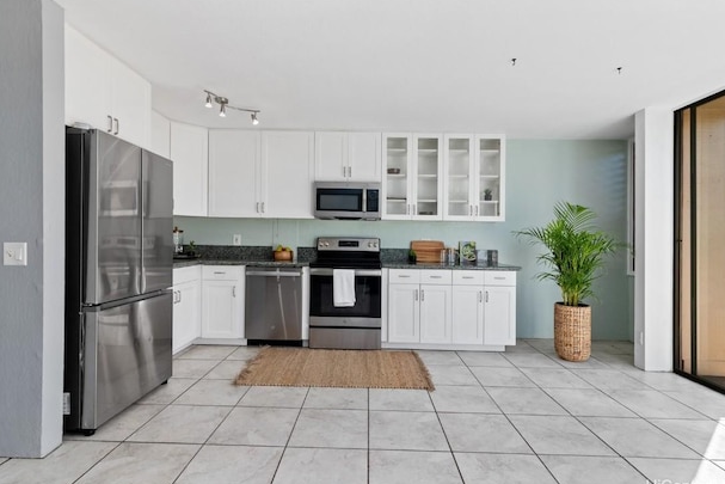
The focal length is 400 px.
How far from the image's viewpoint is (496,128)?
4.16 metres

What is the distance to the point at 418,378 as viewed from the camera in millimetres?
3277

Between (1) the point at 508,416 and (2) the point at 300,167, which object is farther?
(2) the point at 300,167

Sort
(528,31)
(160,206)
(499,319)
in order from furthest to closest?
1. (499,319)
2. (160,206)
3. (528,31)

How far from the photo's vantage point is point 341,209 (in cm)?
427

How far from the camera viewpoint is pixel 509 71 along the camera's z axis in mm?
2723

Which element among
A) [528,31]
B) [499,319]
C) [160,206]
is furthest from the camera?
[499,319]

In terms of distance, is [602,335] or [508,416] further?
[602,335]

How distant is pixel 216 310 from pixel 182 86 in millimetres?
2195

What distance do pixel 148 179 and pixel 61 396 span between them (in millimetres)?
1385

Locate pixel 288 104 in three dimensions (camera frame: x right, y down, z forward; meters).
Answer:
(-0.66, -1.23, 3.52)

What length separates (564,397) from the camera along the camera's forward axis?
9.57 ft

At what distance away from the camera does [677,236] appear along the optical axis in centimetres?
347

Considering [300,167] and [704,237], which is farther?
[300,167]

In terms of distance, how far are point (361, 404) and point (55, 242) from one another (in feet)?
6.81

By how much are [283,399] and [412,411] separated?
2.98ft

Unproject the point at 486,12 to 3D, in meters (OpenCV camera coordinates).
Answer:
(0.64, -1.18, 2.02)

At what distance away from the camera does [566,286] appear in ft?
12.5

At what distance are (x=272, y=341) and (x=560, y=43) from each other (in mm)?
3571

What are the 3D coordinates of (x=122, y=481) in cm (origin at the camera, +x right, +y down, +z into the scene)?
(-113, 113, 188)

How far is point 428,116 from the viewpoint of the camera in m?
3.78

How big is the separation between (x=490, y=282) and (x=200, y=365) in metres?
2.90

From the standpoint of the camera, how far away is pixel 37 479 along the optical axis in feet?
6.16
